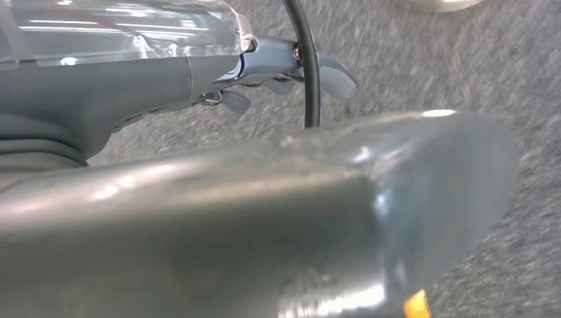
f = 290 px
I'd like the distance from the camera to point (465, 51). 24.4 inches
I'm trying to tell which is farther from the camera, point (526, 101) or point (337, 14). point (337, 14)
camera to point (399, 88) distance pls 26.0 inches
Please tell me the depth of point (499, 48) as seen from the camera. 23.5 inches
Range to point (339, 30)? 28.5 inches
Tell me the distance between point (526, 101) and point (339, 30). 17.2 inches
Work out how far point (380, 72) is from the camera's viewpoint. 26.7 inches
